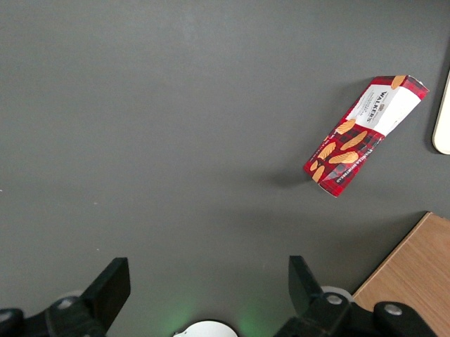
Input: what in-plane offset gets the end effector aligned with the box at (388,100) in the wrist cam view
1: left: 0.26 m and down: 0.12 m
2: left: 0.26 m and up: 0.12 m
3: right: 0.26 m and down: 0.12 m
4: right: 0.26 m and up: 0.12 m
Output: 4
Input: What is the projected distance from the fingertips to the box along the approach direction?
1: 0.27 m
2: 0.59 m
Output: 1
